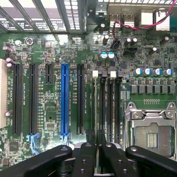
Camera distance of the spot at pixel (28,22)?
Options: 58.5 cm | 25.6 cm | 38.7 cm | 17.0 cm
17.0 cm
Work out how far the CPU socket at (152,134) is from the end latches at (112,73).
Options: 2.8 cm | 5.3 cm | 18.6 cm | 9.9 cm
9.9 cm
Estimate the camera's range to the CPU socket at (152,134).
Options: 4.0 cm | 19.1 cm | 8.7 cm
19.1 cm
